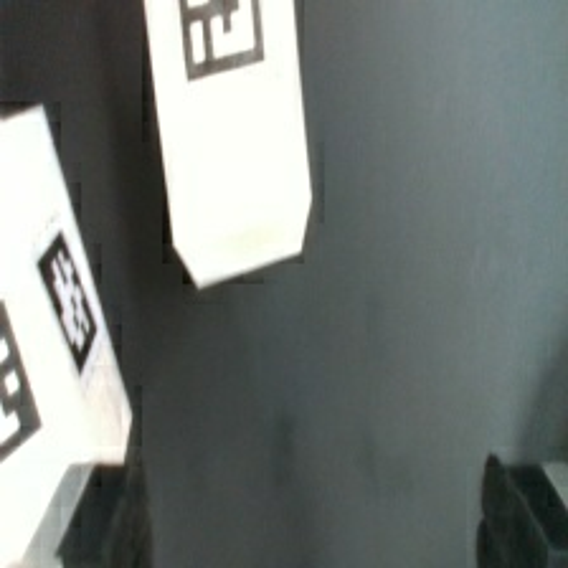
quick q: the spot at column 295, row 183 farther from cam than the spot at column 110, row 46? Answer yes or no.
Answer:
No
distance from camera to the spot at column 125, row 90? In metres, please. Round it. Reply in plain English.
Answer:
From the viewpoint of this photo, the spot at column 125, row 90 is 0.13 meters away.
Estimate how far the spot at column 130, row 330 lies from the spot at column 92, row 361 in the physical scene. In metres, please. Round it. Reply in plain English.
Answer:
Measured in 3D, the distance from the spot at column 92, row 361 to the spot at column 130, row 330 is 0.02 meters.
